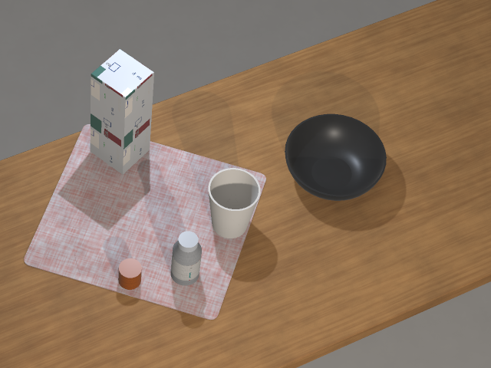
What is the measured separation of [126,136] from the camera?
2506 millimetres

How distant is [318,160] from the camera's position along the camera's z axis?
262.9cm

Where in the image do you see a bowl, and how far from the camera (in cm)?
(335, 156), 263.6 cm

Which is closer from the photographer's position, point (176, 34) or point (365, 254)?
point (365, 254)

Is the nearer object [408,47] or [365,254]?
[365,254]

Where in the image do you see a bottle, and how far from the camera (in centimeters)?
(186, 259), 241.4 centimeters

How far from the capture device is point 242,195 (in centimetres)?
252.5

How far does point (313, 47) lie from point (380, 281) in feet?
1.576

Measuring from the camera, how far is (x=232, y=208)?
255.4cm

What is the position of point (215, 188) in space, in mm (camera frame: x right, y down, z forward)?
(-46, 7, 2500)

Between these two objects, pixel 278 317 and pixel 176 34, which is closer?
pixel 278 317

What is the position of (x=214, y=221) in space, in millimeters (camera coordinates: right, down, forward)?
(-49, 58, 2505)

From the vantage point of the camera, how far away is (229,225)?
248.7 centimetres

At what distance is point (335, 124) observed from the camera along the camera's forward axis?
8.635 ft

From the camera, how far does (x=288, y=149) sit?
2.587 meters

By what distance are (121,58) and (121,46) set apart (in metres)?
1.371

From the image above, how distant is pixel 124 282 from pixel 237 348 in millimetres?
200

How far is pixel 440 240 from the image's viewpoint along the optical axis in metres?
2.563

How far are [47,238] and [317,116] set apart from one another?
1.584ft
